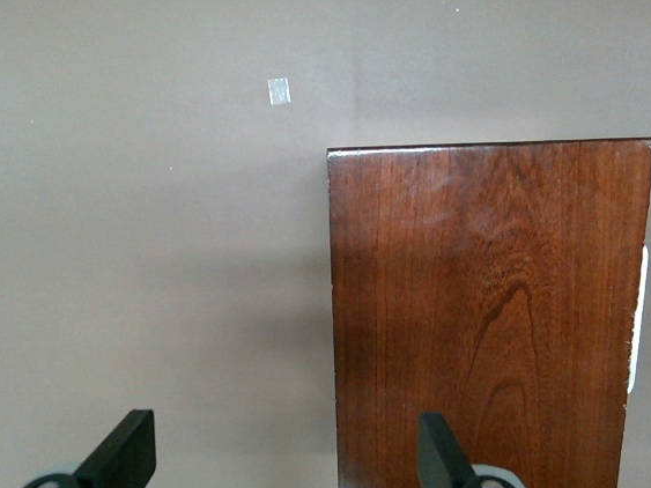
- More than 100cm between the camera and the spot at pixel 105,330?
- no
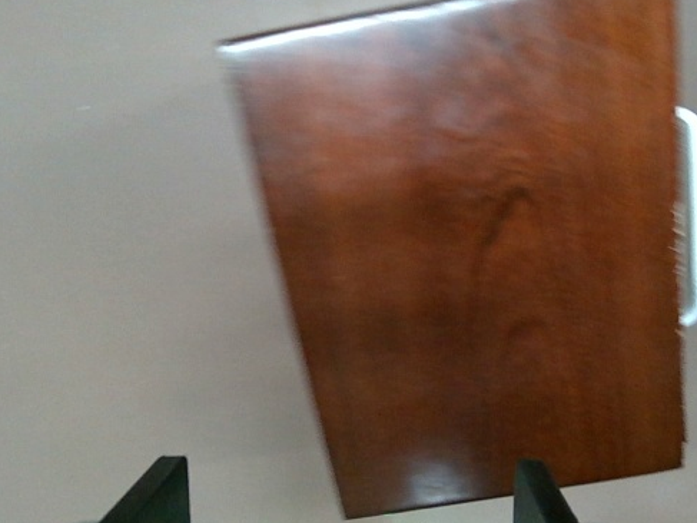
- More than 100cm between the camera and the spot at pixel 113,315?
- no
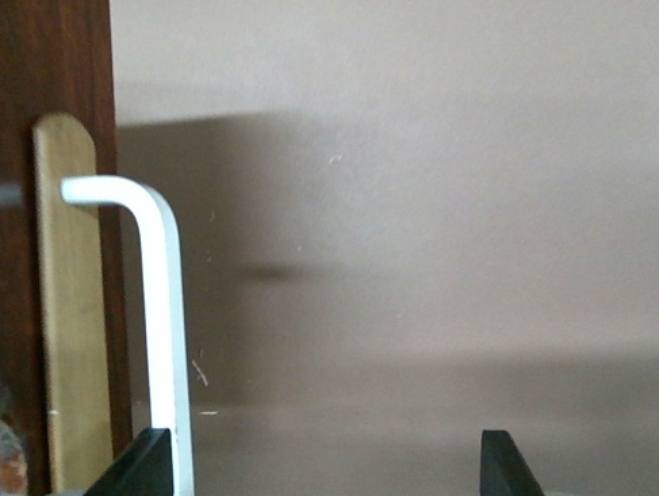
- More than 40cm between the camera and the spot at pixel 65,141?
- no
